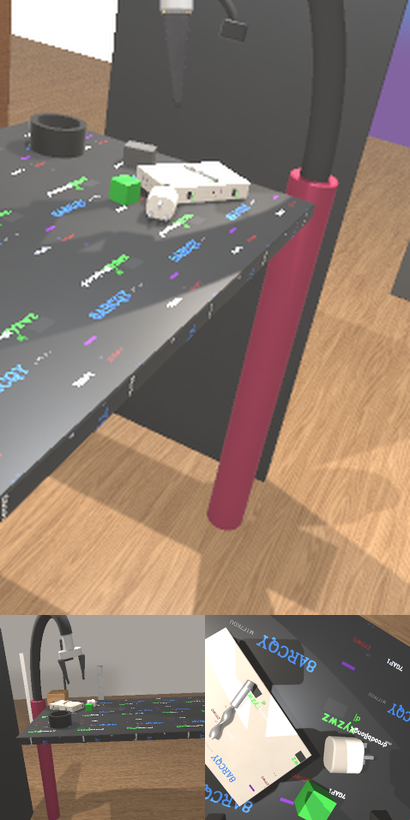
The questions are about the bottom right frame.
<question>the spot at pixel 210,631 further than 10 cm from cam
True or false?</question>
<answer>true</answer>
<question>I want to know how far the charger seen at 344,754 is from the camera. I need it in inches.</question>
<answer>8.8 in</answer>
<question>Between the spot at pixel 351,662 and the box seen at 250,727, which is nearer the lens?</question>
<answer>the box seen at 250,727</answer>
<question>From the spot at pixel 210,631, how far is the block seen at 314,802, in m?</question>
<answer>0.225 m</answer>
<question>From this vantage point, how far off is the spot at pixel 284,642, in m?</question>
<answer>0.239 m</answer>
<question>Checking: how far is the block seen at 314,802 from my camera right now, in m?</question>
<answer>0.226 m</answer>
